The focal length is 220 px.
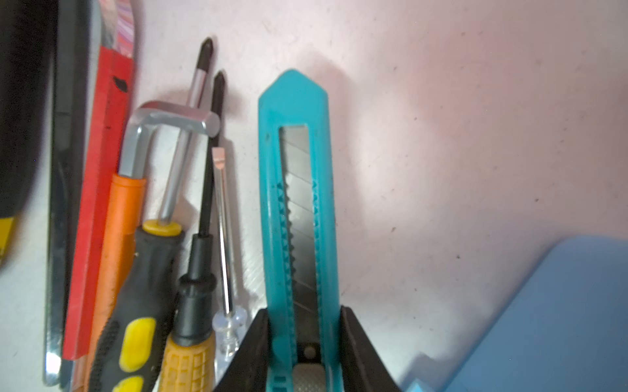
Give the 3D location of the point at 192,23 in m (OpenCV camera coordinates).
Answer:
(-0.045, -0.066, 0.090)

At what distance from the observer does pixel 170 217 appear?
0.095 m

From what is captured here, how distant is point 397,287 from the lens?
0.358 feet

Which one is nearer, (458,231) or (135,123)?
(135,123)

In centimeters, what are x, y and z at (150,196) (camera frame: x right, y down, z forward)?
(-6.9, 0.1, 10.0)

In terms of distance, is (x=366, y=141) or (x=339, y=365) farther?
(x=366, y=141)

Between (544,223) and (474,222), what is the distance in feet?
0.115

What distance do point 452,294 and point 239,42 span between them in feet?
0.490

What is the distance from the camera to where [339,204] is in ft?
0.336

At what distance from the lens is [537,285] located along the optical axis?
0.342ft

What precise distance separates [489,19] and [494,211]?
80 mm

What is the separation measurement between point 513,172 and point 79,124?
0.195m

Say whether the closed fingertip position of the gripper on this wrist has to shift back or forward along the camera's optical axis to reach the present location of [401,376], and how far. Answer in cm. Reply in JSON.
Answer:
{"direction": "forward", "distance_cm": 2.2}

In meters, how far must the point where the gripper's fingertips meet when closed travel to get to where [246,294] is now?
0.029

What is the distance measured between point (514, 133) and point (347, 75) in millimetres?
81

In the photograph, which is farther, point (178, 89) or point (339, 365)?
point (178, 89)

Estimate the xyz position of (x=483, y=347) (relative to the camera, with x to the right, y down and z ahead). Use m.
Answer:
(0.091, 0.072, 0.110)

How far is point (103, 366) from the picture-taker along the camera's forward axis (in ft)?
0.278

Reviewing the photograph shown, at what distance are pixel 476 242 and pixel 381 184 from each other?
0.181ft

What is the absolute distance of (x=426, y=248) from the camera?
0.350 feet

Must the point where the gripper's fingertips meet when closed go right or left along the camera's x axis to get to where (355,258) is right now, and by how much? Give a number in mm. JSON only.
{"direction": "right", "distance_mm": 27}

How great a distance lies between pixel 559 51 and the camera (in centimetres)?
9.7

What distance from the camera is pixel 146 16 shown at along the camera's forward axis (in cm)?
8.9

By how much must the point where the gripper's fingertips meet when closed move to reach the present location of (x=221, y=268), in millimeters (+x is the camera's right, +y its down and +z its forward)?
(-35, -19, 5)

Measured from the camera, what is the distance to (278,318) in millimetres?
82
